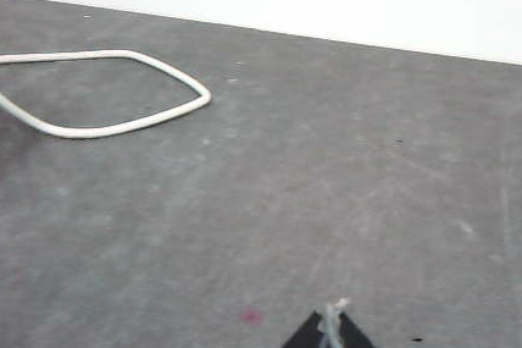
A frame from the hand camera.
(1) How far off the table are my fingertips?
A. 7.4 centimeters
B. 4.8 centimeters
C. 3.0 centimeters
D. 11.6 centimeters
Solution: D. 11.6 centimeters
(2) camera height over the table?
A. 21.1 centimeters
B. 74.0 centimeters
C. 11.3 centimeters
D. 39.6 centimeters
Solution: A. 21.1 centimeters
